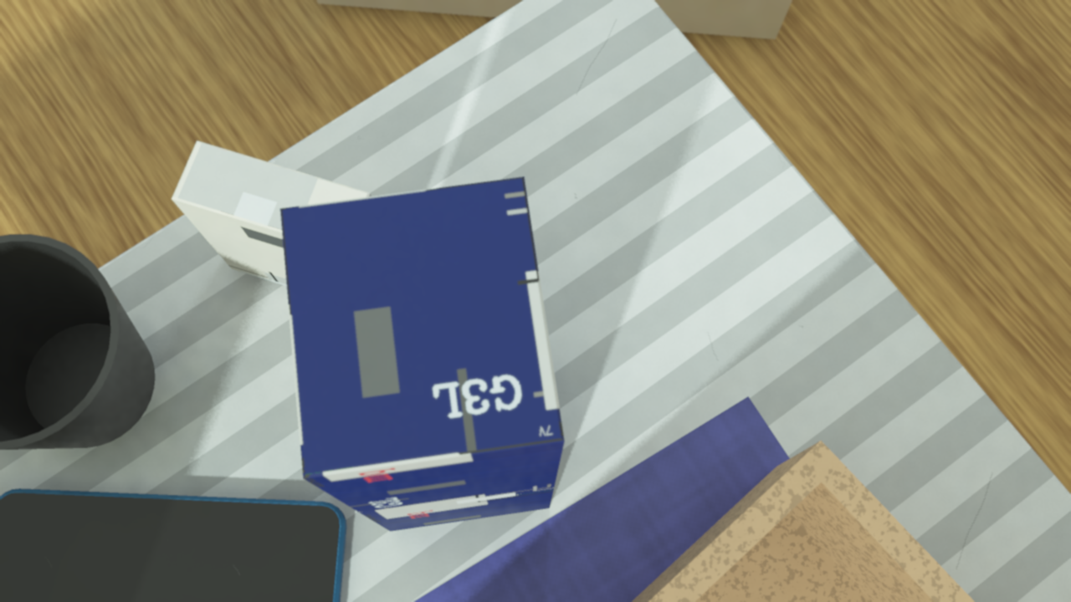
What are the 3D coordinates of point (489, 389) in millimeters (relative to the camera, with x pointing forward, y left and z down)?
(292, 12, 24)

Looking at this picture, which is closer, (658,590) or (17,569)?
(658,590)

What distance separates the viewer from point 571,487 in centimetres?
47.6

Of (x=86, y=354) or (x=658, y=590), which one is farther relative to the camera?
(x=86, y=354)

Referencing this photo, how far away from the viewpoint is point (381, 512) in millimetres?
393

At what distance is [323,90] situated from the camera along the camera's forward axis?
142.6 cm

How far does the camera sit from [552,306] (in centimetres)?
49.9

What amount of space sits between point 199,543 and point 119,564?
0.111ft

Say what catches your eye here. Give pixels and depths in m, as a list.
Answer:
- box (422, 354): 0.294 m

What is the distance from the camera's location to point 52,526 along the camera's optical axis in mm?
462

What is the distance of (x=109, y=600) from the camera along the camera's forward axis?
45.4 centimetres

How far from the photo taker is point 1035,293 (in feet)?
4.456

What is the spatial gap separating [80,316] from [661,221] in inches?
10.43

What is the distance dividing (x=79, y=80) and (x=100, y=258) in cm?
25.0

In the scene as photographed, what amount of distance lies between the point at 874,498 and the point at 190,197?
0.918ft

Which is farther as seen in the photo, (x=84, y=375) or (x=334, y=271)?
(x=84, y=375)

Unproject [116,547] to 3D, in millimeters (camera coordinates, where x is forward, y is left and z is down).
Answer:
(459, 176, 103)

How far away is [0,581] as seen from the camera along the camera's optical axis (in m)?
0.455
